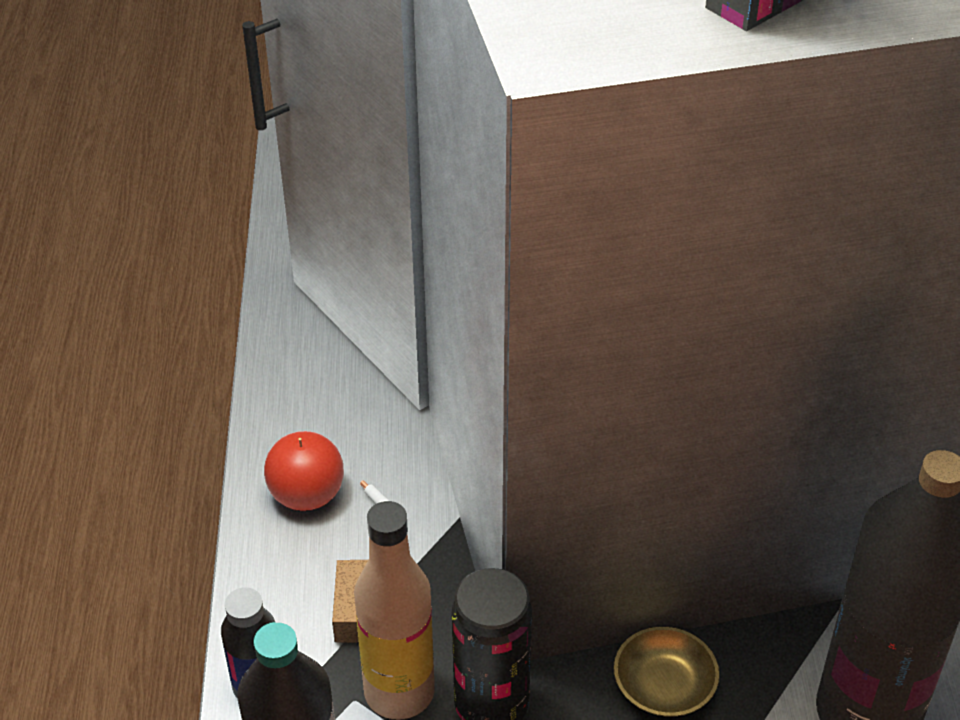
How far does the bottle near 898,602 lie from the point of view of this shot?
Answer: 1.16 meters
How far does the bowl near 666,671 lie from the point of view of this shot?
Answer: 1.35 meters
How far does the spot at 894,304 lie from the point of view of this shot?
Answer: 1.14 meters
